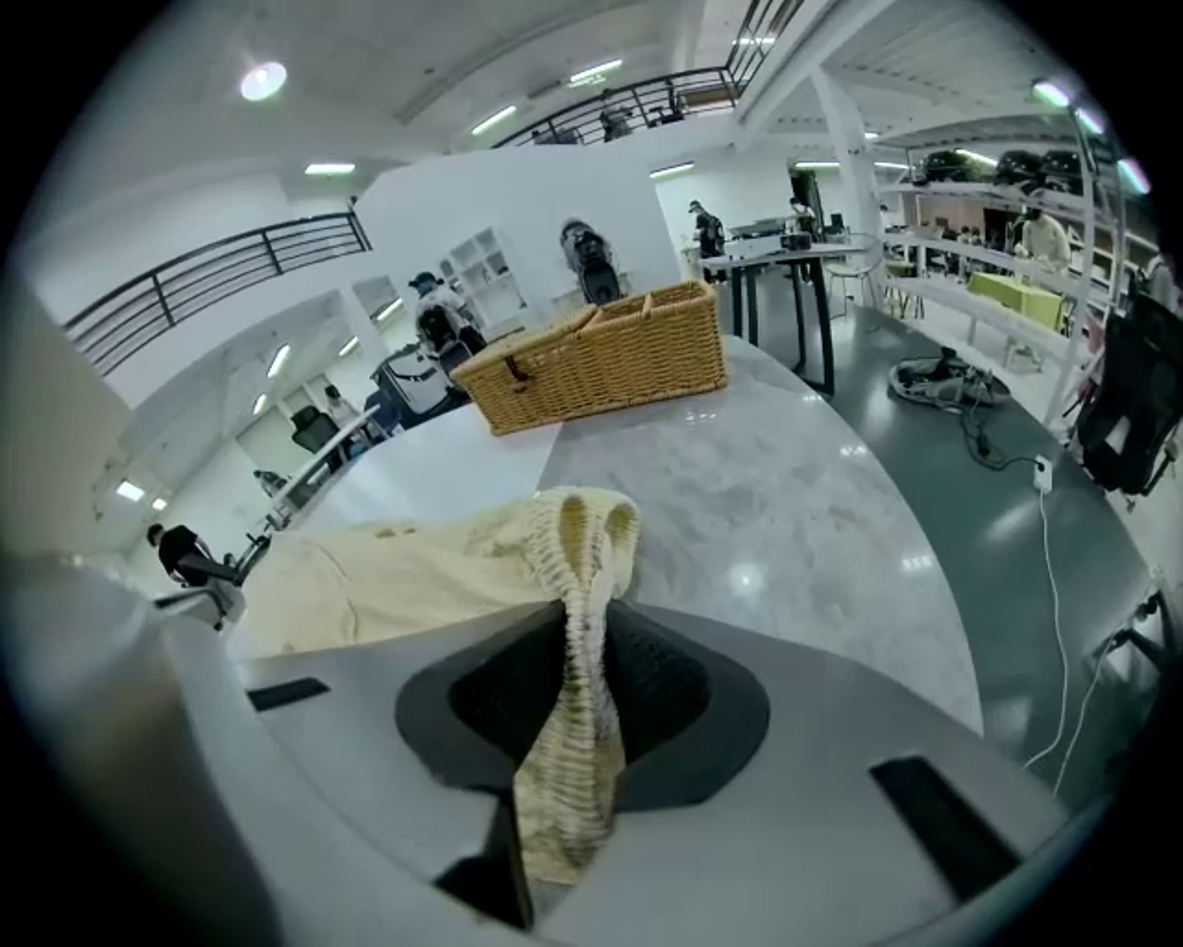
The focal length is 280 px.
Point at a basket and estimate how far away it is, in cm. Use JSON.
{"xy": [655, 346], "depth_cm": 25.0}
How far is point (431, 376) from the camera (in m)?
3.336
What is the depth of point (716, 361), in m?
0.248
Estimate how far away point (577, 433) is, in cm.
29.7
